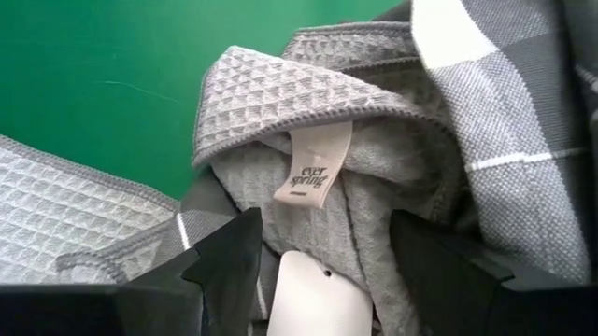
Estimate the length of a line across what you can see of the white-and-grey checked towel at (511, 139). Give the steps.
Physical size ≈ 2.8 cm
Opposite edges: (461, 150), (578, 125)
Size in pixels = √((578 - 461)² + (150 - 125)²) = 120 px
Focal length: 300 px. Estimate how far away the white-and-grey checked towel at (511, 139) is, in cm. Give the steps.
Distance = focal length · physical size / size in pixels = 300 · 2.8 / 120 = 7.0 cm
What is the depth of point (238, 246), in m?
0.077
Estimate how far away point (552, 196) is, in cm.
6.8
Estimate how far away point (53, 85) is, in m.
0.170
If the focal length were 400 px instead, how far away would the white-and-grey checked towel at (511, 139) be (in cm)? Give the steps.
Distance = focal length · physical size / size in pixels = 400 · 2.8 / 120 = 9.3 cm
